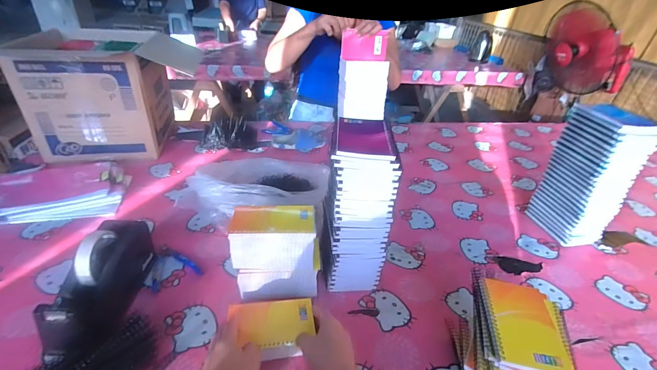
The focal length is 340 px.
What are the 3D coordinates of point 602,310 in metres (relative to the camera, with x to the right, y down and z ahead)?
(0.501, 0.229, 0.613)

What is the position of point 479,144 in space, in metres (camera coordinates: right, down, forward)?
(0.563, -0.150, 1.251)

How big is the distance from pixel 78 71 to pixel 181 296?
26.27 inches

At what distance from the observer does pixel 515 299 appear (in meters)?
0.487

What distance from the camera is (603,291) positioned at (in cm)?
66.4

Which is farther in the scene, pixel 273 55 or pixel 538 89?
pixel 538 89

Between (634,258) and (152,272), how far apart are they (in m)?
1.020

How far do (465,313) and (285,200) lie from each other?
0.391 meters

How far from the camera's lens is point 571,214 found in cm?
75.0

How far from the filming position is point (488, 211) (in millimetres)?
864

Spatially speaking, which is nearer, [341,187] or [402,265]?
[341,187]

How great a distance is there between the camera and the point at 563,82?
2154 mm

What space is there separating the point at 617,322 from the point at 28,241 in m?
1.130

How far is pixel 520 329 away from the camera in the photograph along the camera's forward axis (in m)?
0.460

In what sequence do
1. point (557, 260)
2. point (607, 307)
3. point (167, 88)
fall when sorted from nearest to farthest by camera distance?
point (607, 307)
point (557, 260)
point (167, 88)

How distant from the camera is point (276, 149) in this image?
1.081m

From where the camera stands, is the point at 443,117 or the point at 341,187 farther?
the point at 443,117

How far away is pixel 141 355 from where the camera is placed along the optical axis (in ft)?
1.560

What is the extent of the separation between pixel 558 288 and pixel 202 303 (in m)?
0.672

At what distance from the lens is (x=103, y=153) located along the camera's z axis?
0.957 metres

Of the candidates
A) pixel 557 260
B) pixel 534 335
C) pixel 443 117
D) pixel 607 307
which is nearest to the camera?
pixel 534 335

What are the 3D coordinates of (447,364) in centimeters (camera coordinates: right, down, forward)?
(18.0, 27.0, 50.5)

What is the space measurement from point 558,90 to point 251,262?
7.958ft
